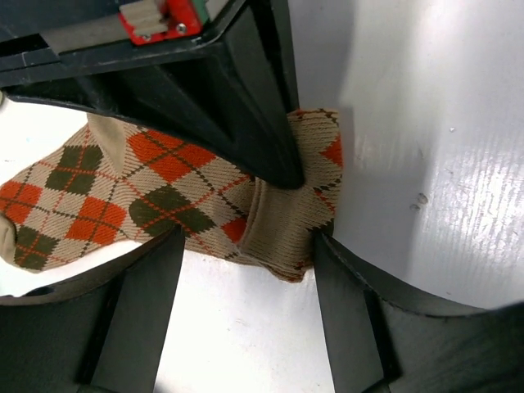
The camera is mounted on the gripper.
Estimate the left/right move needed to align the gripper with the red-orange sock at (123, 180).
7.6 centimeters to the left
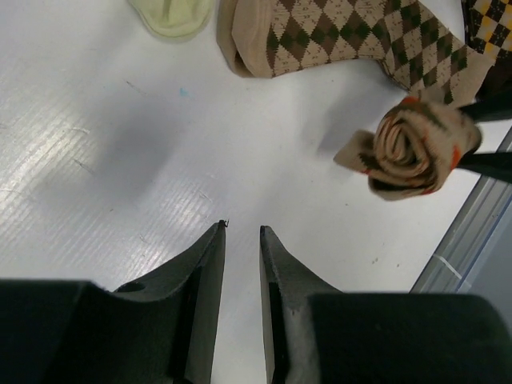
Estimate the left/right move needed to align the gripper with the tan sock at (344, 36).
8.1 centimeters to the right
